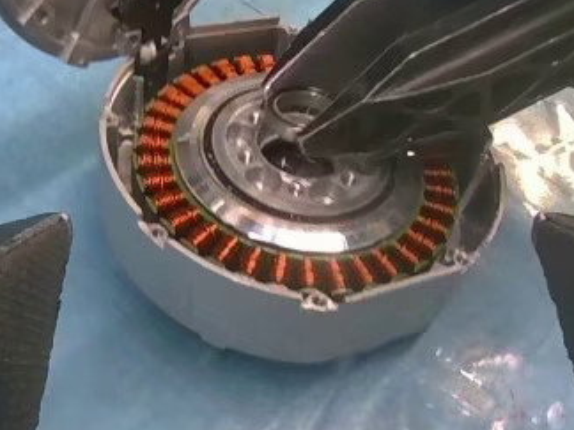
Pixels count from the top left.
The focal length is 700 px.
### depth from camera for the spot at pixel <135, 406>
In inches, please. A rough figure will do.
6 in.

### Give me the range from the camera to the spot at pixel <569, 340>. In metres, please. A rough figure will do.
0.10 m.

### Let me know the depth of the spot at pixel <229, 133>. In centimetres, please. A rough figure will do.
16 cm.

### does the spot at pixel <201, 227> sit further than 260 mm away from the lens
No.

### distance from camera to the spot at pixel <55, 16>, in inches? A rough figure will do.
5 in.

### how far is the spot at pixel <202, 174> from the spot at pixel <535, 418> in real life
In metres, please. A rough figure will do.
0.09 m.

